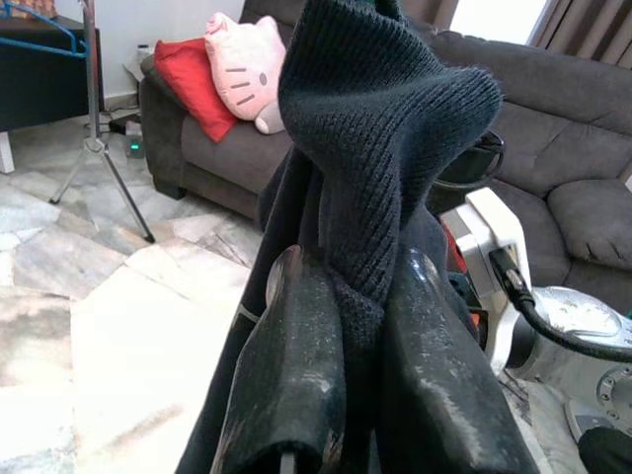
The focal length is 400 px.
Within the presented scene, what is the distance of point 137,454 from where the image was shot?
85.9 centimetres

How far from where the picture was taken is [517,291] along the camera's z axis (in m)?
0.214

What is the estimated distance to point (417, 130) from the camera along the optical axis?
7.4 centimetres

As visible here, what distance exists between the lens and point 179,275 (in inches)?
51.83

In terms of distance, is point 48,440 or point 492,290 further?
point 48,440

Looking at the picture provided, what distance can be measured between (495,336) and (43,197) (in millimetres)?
1682

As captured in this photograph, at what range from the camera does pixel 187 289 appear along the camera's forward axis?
4.173ft

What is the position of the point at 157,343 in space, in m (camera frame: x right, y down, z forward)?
(-0.440, 0.290, 1.086)

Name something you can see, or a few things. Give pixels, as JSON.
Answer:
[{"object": "grey sofa", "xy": [533, 118]}]

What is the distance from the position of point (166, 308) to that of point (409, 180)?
122.6 centimetres

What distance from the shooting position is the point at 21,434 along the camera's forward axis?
841 millimetres

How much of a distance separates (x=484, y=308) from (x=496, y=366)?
1.59 inches

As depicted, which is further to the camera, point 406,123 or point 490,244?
point 490,244

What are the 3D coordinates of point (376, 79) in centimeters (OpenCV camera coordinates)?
(1.2, -3.3, 8.3)

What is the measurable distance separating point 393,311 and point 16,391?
45.14 inches

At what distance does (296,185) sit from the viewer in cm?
10.7

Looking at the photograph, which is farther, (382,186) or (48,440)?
(48,440)

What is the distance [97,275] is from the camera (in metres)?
1.230
